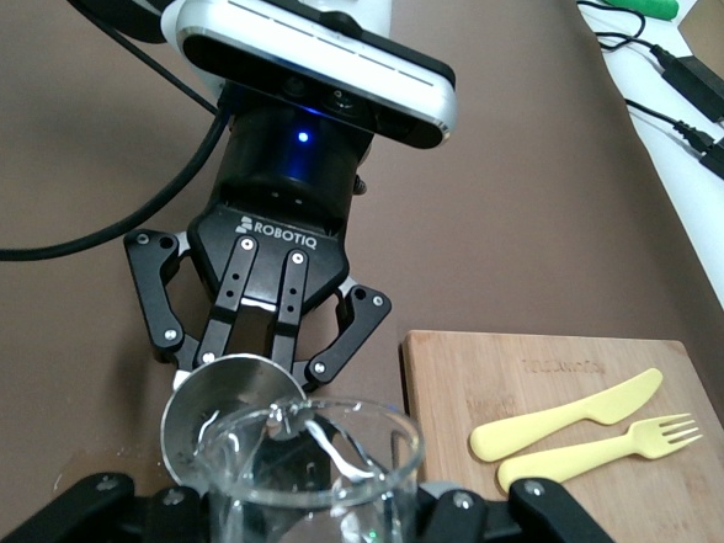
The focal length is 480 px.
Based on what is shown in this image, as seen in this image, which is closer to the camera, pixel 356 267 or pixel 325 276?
pixel 325 276

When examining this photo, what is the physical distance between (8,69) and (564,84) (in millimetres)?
596

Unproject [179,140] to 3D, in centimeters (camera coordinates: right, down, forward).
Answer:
(-15.6, -11.1, 40.8)

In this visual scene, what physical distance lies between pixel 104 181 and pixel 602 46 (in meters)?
0.693

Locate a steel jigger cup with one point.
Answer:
(217, 408)

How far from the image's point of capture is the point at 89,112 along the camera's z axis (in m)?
0.404

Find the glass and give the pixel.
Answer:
(304, 472)

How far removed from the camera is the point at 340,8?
25.1cm

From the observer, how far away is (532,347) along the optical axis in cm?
34.7

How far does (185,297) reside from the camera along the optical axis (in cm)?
32.9

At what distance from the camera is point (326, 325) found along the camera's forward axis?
34.0cm

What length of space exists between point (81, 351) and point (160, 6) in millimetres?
205

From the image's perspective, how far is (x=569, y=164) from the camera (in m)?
0.514

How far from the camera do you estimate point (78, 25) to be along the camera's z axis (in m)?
0.463

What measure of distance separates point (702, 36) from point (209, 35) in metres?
0.869

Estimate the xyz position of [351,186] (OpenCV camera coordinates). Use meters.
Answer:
(-0.005, -0.043, 0.242)

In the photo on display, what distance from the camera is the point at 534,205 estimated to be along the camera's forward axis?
46.4cm

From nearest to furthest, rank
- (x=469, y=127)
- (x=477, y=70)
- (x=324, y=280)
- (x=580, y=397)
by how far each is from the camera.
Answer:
(x=324, y=280), (x=580, y=397), (x=469, y=127), (x=477, y=70)

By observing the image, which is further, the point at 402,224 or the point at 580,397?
the point at 402,224
